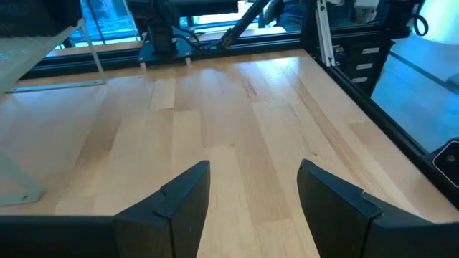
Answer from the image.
Does the end effector need a leftward or rightward shift to align with the black basket seen at 32,18?
Options: right | left
left
gripper pushed 640mm where it points... still short of the black basket seen at 32,18?
Options: No | Yes
No
Which vertical adjustment, up or down in the camera picture, aims the jaws straight at the black basket seen at 32,18?
Options: up | down
up
